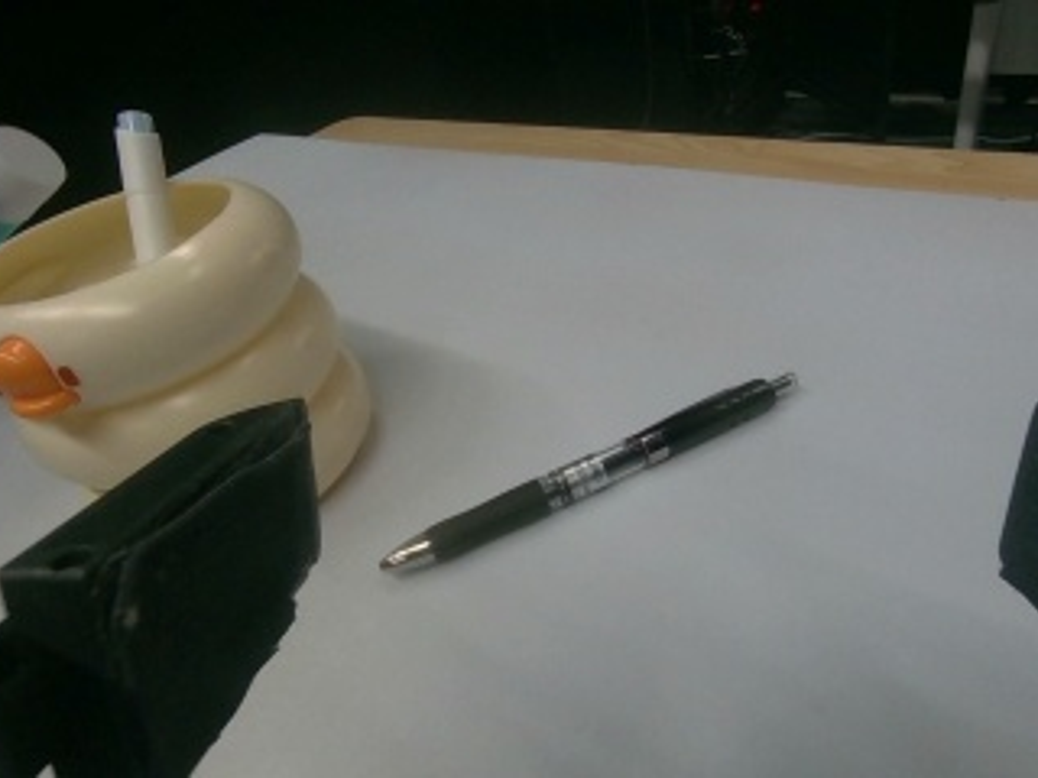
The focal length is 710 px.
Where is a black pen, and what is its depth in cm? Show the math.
Pixel: (588, 471)
Edges: (383, 570), (795, 379)
Span in pixels = sqrt((795 - 383)^2 + (570 - 379)^2) = 454 px
Actual span ≈ 15.0 cm
Distance from the camera = focal length * actual span / span in pixels = 710 * 15.0 / 454 = 23.5 cm
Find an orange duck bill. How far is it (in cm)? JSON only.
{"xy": [34, 377], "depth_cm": 17.8}
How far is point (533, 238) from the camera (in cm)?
37.8
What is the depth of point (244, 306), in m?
0.202
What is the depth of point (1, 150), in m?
0.262
